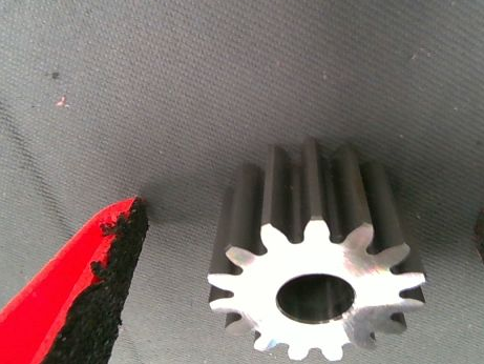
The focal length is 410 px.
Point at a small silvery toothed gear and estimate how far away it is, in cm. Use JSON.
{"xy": [315, 269], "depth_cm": 7.3}
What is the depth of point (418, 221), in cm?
9.9
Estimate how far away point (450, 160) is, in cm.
9.0
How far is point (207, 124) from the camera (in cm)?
8.7
